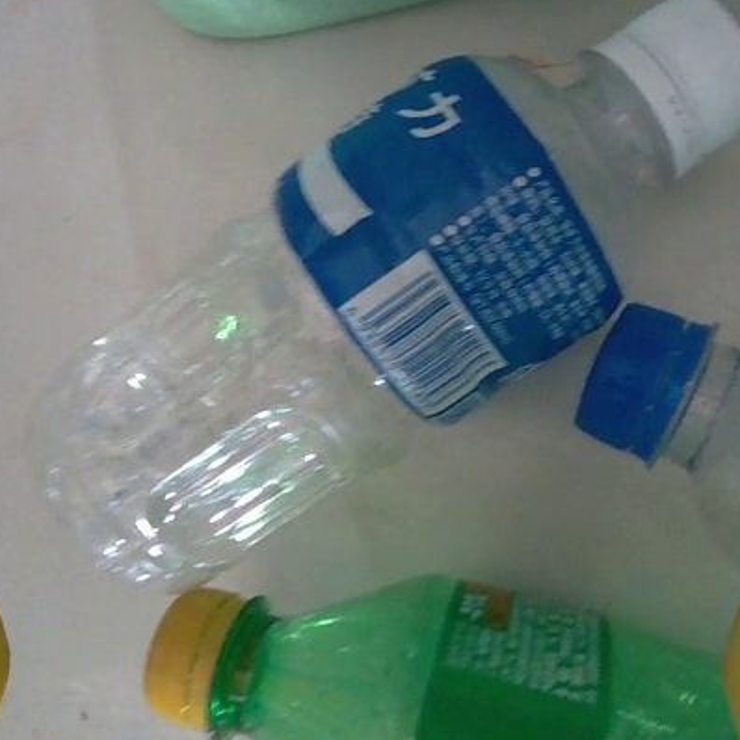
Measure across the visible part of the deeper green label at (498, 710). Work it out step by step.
True span ≈ 3.0 cm
Endpoints: (426, 699), (604, 728)
Apparent span = √((604 - 426)² + (728 - 699)²) = 180 px
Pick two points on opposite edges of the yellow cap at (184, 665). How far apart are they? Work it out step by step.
True span ≈ 2.7 cm
Endpoints: (167, 719), (209, 588)
Apparent span = √((209 - 167)² + (719 - 588)²) = 138 px
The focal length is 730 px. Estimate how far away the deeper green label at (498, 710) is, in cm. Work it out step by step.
Depth = focal length · true span / apparent span = 730 · 3.0 / 180 = 12.2 cm
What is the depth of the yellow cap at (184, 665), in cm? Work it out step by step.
Depth = focal length · true span / apparent span = 730 · 2.7 / 138 = 14.3 cm
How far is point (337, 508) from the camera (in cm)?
19.2
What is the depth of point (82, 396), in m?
0.14
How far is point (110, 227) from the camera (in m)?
0.21
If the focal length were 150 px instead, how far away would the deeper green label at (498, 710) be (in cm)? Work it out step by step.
Depth = focal length · true span / apparent span = 150 · 3.0 / 180 = 2.5 cm
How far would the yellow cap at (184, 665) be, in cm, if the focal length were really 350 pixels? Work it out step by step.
Depth = focal length · true span / apparent span = 350 · 2.7 / 138 = 6.8 cm
